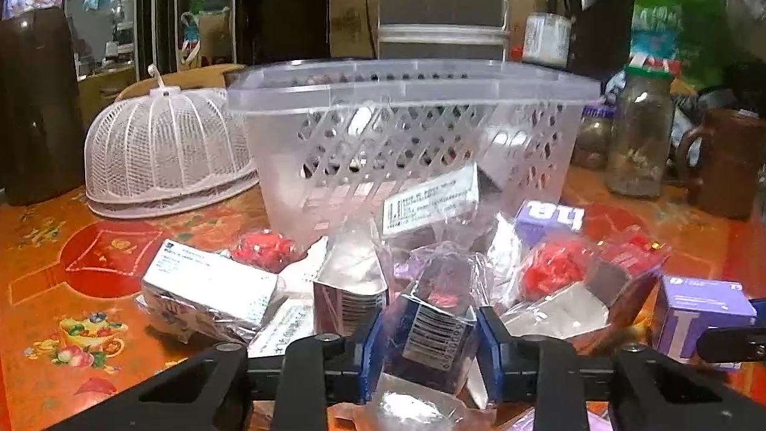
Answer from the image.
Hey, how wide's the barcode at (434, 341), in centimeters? 1.6cm
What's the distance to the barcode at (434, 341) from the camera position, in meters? 0.132m
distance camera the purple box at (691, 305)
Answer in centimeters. 20.7cm
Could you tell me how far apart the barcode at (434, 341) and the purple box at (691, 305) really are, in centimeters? 15.8cm
